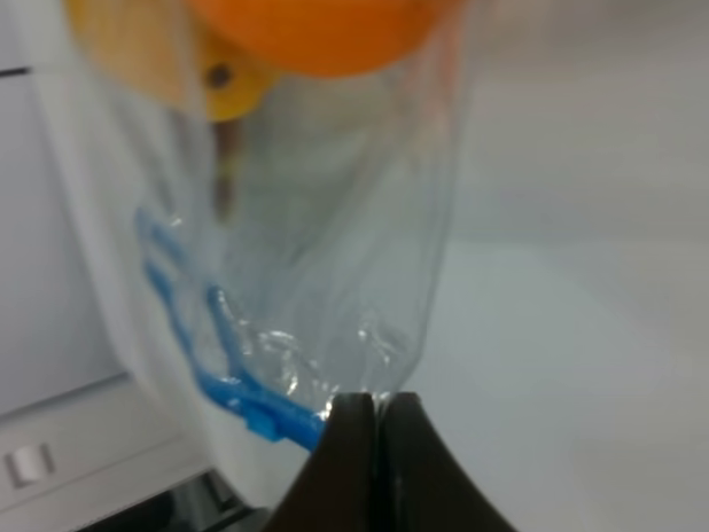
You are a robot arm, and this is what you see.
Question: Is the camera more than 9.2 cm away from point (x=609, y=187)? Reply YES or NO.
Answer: YES

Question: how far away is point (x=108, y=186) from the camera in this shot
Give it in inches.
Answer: About 22.0 in from the camera.

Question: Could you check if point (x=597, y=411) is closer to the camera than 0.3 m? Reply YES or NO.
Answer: YES

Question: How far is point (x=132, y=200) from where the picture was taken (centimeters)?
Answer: It's roughly 50.7 cm from the lens.

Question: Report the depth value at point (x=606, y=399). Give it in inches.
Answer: 6.8 in, roughly.

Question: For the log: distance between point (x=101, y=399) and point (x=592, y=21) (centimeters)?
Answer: Looks like 117.2 cm.

